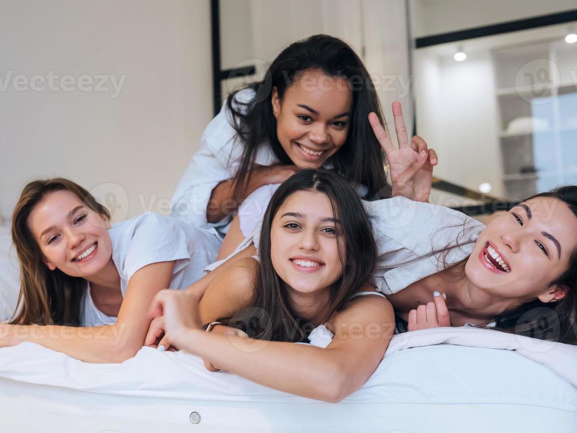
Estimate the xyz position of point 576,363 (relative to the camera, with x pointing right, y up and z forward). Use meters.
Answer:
(0.44, -0.22, 1.02)

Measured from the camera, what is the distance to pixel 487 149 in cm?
347

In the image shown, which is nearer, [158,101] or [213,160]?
[213,160]

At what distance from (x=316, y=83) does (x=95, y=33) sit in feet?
5.55

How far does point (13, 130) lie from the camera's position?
2527mm

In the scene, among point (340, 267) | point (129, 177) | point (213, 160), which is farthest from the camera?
point (129, 177)

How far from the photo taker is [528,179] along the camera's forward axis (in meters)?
3.42

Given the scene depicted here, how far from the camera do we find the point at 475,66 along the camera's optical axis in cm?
348

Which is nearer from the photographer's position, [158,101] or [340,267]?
[340,267]

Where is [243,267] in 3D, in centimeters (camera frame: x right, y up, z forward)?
(-9, -10, 139)

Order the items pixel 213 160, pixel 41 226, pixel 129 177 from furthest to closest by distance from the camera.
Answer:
pixel 129 177, pixel 213 160, pixel 41 226

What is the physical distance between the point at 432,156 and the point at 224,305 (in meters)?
0.62

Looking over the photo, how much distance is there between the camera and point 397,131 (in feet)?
5.41

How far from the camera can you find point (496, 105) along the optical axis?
137 inches

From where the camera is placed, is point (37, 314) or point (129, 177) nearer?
point (37, 314)

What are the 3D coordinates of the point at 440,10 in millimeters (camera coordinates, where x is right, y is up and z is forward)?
(771, 1047, 3442)

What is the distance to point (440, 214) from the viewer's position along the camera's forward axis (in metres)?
1.42

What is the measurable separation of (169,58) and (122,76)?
455 mm

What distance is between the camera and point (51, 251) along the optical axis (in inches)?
62.8

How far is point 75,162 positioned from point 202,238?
1.22 meters

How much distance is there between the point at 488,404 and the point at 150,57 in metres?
2.76

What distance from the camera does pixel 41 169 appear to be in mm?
2637

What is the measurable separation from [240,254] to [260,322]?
0.77 feet
